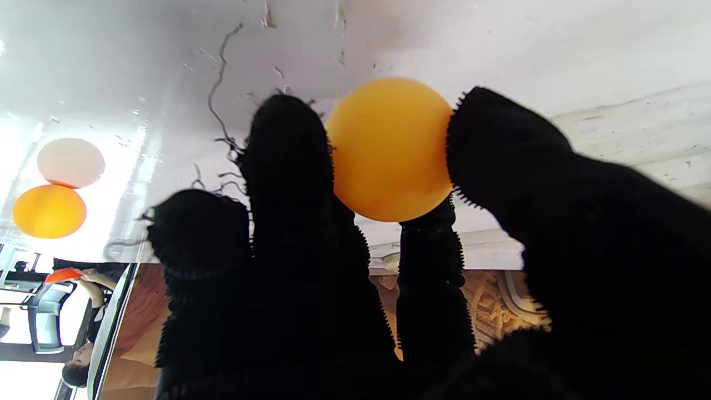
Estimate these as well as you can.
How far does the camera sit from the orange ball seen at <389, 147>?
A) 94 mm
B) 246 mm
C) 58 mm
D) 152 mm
A)
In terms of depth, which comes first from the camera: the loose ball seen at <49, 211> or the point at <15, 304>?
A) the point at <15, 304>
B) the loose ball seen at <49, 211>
B)
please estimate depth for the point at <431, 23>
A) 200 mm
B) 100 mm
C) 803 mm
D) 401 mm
B)
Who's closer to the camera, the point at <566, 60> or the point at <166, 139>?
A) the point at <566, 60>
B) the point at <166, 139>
A)
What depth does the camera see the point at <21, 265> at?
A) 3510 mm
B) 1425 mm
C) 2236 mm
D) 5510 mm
C)
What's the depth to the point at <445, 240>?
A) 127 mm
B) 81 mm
A)
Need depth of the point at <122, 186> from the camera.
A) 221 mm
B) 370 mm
A)
